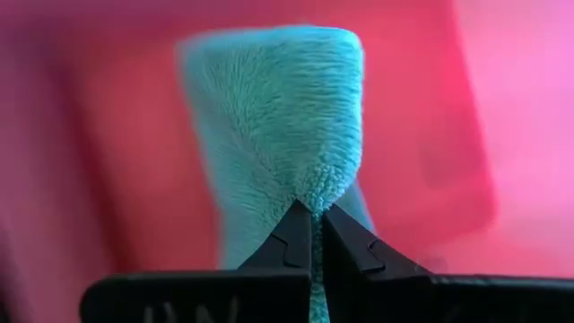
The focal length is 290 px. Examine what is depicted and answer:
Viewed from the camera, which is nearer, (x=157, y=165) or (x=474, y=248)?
(x=157, y=165)

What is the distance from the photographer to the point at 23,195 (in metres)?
0.15

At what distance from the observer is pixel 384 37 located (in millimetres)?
183

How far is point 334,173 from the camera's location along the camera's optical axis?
10.2cm

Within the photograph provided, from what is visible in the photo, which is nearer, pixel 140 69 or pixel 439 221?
pixel 140 69

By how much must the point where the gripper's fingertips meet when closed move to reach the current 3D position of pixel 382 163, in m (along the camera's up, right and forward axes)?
(0.020, 0.050, 0.077)

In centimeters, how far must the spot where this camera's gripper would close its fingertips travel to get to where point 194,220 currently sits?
9.6

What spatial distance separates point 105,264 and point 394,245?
176 mm

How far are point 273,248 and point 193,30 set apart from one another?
0.14m

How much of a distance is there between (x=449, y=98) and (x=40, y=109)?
0.24 metres

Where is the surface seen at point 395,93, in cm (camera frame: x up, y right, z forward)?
(4.5, 6.8, 18.6)

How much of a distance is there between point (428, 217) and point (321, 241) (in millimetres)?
135

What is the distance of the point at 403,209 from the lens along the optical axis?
0.19m

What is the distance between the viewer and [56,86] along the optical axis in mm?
154

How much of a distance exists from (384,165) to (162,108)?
0.462 feet

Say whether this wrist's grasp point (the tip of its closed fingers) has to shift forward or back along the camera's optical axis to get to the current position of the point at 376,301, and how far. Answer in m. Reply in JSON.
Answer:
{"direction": "back", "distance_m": 0.060}

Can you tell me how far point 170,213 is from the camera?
6.83 inches

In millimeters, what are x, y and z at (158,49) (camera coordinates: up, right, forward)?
(66, -75, 165)

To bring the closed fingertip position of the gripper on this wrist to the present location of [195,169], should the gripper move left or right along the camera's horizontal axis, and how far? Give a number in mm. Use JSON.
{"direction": "left", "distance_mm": 67}

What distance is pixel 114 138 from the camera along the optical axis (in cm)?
16.6

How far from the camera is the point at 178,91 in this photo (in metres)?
0.17

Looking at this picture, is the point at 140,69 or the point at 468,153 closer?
the point at 140,69

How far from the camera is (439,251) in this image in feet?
0.64

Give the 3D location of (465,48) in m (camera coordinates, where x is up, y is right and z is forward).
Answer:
(0.079, 0.119, 0.196)

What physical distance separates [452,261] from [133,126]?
0.737ft
